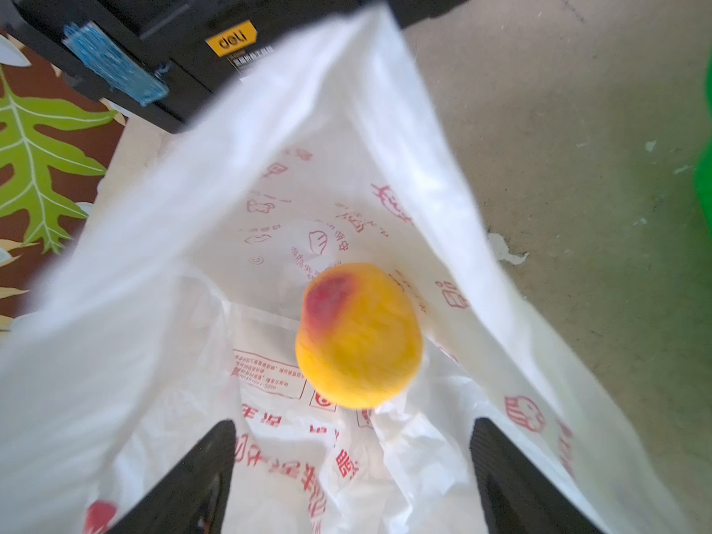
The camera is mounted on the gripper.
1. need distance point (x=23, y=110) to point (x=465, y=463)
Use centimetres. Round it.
That's roughly 65 centimetres.
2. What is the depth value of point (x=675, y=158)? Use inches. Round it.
About 8 inches.
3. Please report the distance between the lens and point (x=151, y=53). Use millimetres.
Estimated at 274 millimetres.
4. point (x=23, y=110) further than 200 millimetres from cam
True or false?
true
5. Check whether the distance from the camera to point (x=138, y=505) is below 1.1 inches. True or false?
false
